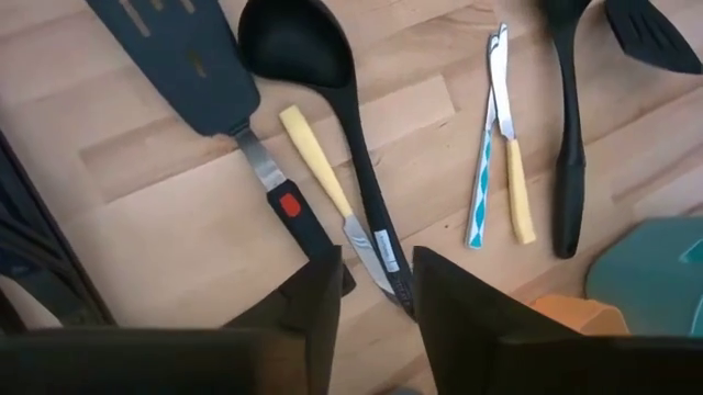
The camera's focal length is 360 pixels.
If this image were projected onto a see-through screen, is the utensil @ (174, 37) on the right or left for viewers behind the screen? right
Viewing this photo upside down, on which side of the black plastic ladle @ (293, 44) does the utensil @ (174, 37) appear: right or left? right
